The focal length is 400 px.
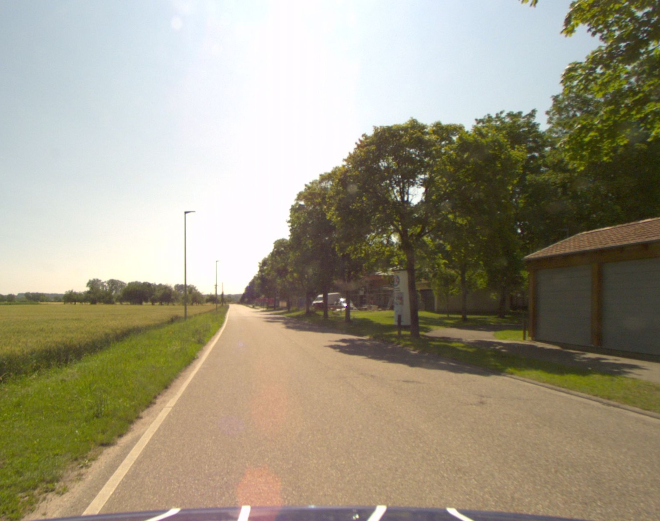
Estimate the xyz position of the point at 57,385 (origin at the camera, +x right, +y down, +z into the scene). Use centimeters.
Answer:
(-521, 234, 654)

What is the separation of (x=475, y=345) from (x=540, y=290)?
10.1 feet

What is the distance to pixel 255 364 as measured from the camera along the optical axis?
10064 mm

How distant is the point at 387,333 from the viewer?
20717mm

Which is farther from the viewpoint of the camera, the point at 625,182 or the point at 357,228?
the point at 625,182

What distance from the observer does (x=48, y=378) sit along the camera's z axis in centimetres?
743

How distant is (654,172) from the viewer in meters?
28.5

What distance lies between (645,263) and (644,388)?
5.36m

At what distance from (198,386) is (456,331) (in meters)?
18.1

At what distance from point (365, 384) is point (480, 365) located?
441cm

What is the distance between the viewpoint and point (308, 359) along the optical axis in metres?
11.1

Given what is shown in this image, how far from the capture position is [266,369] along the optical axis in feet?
30.7

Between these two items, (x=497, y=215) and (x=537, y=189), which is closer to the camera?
(x=497, y=215)

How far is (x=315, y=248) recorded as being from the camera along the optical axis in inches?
1165

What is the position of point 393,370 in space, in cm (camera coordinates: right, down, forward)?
(140, 267, 989)

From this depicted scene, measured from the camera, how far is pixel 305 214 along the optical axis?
29762mm

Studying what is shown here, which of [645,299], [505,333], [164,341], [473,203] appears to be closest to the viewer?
[164,341]

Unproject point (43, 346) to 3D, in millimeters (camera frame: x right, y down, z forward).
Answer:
(-7086, 2064, 8509)

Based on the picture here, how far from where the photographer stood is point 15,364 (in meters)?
6.40

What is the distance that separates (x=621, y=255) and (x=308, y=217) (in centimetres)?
1796

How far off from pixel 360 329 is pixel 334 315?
56.9ft

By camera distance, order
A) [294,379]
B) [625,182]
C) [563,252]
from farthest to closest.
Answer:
[625,182] > [563,252] > [294,379]

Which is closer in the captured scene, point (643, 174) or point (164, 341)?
point (164, 341)
